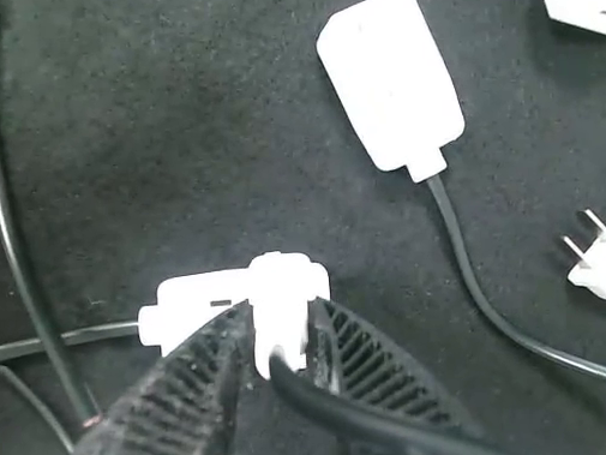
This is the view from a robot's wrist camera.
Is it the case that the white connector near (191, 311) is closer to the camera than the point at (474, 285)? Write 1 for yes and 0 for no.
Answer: 1
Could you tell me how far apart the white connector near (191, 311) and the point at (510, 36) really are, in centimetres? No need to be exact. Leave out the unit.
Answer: 14
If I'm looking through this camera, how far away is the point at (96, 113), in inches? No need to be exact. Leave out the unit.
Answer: 7
